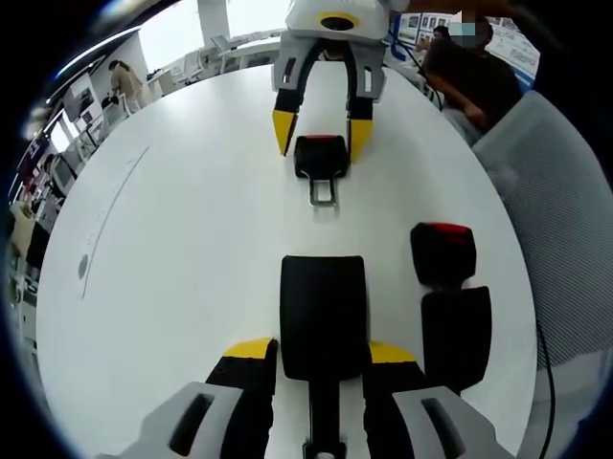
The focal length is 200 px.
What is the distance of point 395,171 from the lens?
0.20m

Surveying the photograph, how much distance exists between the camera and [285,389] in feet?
0.37

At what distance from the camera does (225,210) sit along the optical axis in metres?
0.17

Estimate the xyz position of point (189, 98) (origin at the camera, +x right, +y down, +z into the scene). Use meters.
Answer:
(-0.328, -0.379, 0.348)

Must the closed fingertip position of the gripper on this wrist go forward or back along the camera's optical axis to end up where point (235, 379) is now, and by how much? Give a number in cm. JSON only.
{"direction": "back", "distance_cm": 5.3}

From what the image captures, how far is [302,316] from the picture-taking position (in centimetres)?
10.5

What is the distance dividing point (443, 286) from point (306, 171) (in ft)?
0.50

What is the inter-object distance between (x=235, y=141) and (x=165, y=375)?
0.27 meters

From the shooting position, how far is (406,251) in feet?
0.51

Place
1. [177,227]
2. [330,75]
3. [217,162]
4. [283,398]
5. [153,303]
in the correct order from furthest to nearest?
[330,75], [217,162], [177,227], [153,303], [283,398]

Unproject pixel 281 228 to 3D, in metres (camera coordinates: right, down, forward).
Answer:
(-0.029, -0.013, 0.167)

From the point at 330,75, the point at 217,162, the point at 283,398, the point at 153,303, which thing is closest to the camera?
the point at 283,398

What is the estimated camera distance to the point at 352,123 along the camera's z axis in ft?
0.55

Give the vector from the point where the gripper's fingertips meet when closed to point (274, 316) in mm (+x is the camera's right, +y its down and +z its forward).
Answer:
(-33, -7, 21)

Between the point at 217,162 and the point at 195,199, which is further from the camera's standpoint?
the point at 217,162

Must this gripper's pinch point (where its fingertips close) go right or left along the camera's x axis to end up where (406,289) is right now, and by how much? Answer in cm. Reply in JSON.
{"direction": "right", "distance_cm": 6.6}

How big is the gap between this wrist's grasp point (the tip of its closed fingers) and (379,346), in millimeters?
38

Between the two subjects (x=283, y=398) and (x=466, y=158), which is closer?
(x=283, y=398)

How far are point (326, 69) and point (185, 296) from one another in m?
0.54

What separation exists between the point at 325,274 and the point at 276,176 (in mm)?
122

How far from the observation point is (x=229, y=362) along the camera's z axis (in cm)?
7.3

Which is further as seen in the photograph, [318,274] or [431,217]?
[431,217]

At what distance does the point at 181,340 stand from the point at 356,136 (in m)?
0.24

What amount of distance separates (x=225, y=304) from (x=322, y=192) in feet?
0.41

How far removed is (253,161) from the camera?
8.02 inches

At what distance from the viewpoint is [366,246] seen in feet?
0.52

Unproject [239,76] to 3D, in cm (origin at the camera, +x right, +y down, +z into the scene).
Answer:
(-20.5, -45.2, 38.3)
